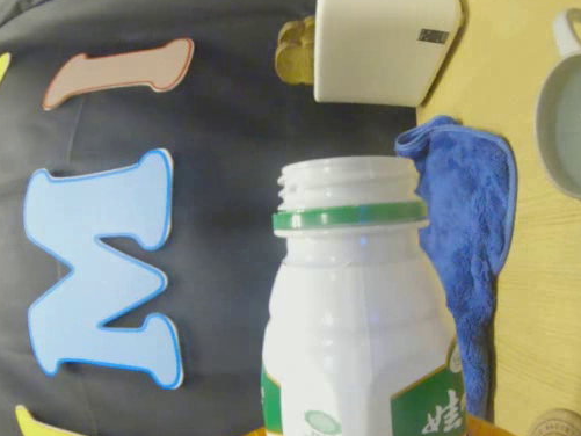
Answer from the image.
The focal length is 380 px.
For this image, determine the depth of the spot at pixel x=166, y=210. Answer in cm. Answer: around 45cm
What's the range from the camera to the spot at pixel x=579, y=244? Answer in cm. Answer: around 16cm
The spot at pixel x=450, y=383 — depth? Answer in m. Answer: around 0.07m
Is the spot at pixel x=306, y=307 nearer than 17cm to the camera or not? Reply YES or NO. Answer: YES
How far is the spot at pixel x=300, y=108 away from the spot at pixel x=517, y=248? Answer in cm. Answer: around 34cm
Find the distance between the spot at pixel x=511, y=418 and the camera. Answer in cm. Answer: around 20cm
